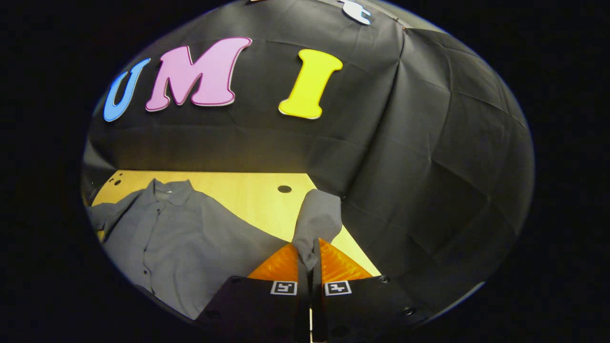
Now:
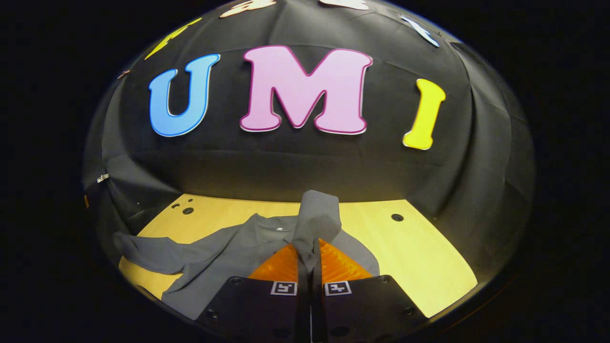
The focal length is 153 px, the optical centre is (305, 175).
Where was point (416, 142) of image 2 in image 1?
[297, 110]
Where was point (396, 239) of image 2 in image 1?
[264, 209]
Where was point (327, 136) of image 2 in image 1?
[203, 109]
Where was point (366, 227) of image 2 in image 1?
[238, 195]
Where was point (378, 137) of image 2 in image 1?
[251, 107]
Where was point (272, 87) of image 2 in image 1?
[167, 77]
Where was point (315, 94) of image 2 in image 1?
[194, 77]
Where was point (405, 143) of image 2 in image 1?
[281, 110]
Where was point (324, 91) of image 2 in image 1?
[201, 74]
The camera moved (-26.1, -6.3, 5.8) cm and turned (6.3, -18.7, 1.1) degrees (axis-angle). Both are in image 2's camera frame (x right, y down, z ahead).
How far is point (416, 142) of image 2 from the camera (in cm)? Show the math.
Same point in image 1: (297, 110)
Lens distortion: too large to triangulate
Depth by eye: about 42.2 cm
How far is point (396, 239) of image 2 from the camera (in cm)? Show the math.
Same point in image 1: (264, 209)
Lens distortion: too large to triangulate
Depth by eye: about 37.8 cm
